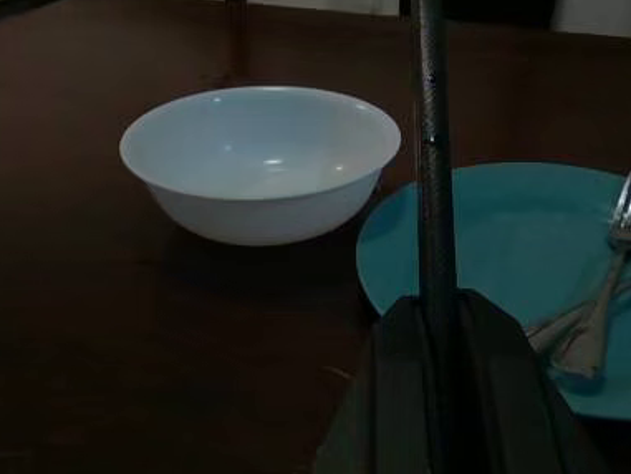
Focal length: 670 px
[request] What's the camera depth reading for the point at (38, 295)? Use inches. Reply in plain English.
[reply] In camera coordinates, the point at (38, 295) has a depth of 12.3in.
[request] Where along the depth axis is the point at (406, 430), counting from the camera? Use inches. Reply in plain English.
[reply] The camera is separated from the point at (406, 430) by 2.9in.
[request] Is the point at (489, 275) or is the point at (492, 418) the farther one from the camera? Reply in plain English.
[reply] Ranking the point at (489, 275) and the point at (492, 418) by depth, the farther comes out as the point at (489, 275).
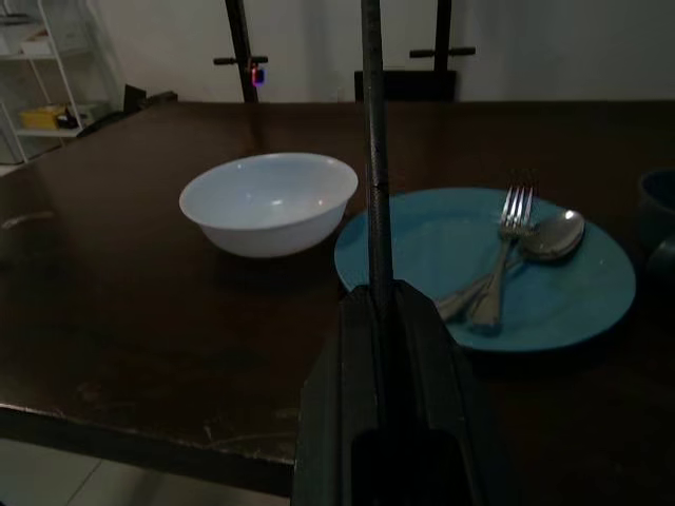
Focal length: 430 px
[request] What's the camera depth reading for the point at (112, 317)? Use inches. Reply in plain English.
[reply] In camera coordinates, the point at (112, 317) has a depth of 11.3in.
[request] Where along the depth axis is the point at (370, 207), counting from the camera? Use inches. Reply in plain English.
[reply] The camera is separated from the point at (370, 207) by 4.1in.
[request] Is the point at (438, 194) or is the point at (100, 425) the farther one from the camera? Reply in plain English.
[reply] Ranking the point at (438, 194) and the point at (100, 425) by depth, the farther comes out as the point at (438, 194).
